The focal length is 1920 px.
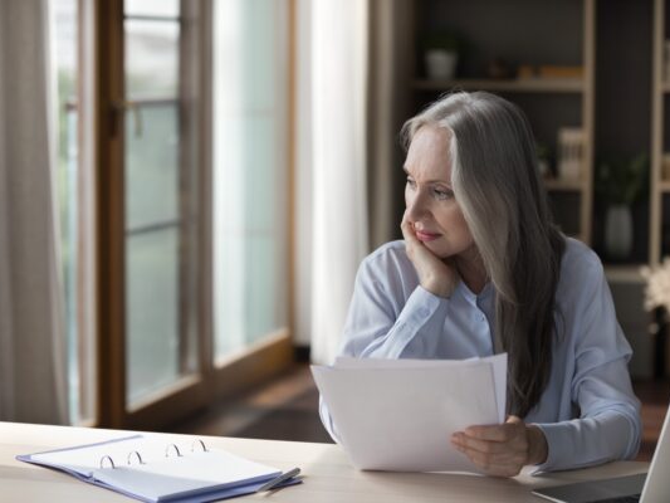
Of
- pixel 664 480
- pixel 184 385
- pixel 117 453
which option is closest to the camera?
pixel 664 480

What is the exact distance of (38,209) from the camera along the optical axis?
4.93 meters

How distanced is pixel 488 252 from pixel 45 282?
81.4 inches

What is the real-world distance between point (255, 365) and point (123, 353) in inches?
80.6

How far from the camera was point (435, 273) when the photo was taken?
325cm

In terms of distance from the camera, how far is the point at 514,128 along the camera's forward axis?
10.4ft

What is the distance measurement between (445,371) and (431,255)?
2.45 ft

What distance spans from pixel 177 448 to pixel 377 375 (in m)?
0.47

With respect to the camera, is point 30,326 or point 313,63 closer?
point 30,326

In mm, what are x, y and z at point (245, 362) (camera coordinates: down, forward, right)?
(482, 8317, -387)

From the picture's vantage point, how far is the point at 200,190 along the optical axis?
288 inches

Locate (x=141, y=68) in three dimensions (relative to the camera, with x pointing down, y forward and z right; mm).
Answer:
(-634, 6651, -671)

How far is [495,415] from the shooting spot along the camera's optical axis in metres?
2.64

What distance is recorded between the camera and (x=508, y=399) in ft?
10.6

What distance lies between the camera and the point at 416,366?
2579 mm

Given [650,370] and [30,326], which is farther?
[650,370]

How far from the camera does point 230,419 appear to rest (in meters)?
7.33

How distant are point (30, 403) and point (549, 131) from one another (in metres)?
5.10

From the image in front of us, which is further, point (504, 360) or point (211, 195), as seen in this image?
point (211, 195)

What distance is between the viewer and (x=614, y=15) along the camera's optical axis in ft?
30.9

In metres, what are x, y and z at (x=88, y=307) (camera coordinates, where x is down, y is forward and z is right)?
(0.18, 6.27, -0.80)

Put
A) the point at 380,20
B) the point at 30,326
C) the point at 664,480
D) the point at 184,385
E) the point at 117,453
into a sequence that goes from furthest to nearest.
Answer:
the point at 380,20
the point at 184,385
the point at 30,326
the point at 117,453
the point at 664,480

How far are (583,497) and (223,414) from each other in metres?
4.93
